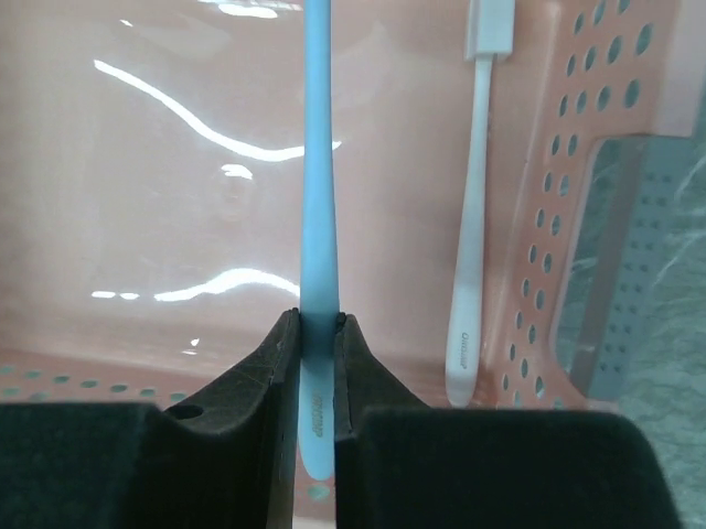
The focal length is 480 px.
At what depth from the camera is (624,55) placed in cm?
14.4

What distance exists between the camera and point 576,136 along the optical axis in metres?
0.17

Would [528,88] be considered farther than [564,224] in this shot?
Yes

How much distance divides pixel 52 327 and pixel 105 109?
0.384ft

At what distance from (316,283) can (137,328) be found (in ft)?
0.49

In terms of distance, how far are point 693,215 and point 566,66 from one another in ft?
0.30

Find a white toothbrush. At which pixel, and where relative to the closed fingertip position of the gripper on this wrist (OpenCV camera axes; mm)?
(473, 220), offset (63, -37, 64)

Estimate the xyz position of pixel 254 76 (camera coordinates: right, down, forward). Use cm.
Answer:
(-4.4, -8.3, 20.9)

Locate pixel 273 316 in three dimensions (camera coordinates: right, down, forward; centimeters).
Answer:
(-4.0, 2.6, 23.5)

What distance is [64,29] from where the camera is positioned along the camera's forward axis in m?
0.21

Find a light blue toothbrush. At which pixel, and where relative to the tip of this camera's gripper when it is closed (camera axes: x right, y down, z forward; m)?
(317, 165), offset (0.001, -0.044, -0.021)

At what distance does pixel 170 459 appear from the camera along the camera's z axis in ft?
0.11

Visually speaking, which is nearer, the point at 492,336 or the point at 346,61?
the point at 346,61

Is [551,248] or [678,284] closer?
[551,248]

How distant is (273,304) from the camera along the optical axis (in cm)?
23.4

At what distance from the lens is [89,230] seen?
0.23 meters

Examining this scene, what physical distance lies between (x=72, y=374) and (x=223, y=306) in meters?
0.08

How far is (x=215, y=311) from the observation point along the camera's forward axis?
237 mm

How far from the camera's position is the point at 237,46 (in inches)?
8.11
